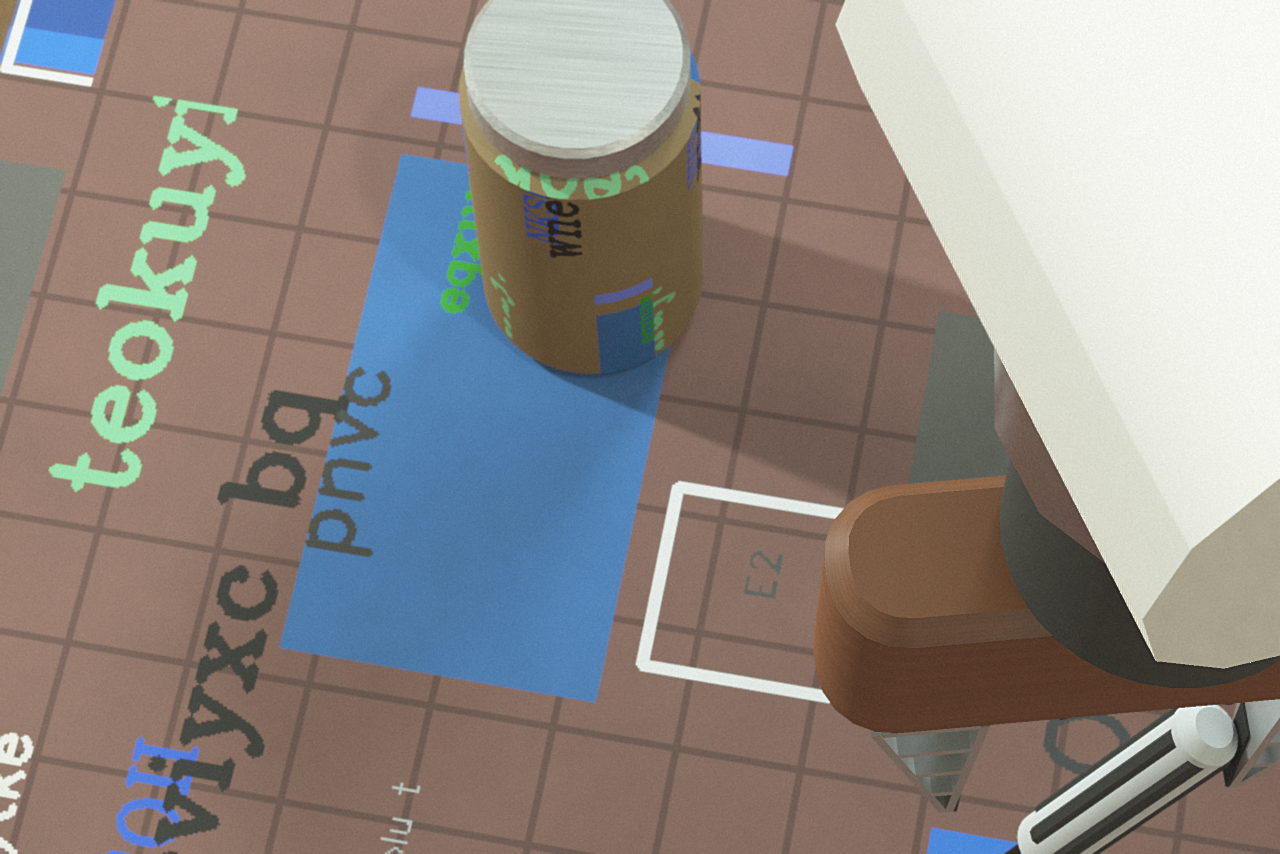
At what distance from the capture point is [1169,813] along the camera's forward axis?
1.019 meters

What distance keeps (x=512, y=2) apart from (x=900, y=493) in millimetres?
311

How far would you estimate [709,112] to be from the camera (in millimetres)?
1114

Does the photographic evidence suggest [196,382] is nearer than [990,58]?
No

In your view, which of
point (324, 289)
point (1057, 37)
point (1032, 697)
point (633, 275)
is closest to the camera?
point (1057, 37)

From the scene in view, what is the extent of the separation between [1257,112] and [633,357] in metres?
0.544

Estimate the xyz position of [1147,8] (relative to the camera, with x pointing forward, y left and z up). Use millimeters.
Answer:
(543, -75, 62)

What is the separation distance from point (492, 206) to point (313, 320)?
0.108m

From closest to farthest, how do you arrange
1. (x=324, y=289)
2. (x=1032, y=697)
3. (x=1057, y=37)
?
1. (x=1057, y=37)
2. (x=1032, y=697)
3. (x=324, y=289)

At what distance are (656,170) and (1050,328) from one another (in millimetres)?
429

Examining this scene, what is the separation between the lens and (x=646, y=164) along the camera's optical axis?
975 millimetres

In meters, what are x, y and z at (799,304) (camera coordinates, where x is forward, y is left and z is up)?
(1.087, -0.047, 0.036)

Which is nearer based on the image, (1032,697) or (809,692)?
(1032,697)

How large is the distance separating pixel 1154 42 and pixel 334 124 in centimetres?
60.0

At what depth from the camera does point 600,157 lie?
3.148 ft

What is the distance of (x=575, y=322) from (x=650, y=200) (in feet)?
0.219

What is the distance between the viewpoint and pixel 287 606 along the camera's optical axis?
3.447 ft

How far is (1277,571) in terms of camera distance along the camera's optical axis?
55.9 cm

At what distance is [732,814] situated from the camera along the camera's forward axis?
1022 mm

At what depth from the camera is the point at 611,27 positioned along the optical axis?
972 mm

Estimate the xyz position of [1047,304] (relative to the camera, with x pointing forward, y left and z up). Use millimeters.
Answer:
(554, -61, 18)

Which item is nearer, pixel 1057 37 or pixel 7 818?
pixel 1057 37

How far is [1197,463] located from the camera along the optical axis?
1.743ft
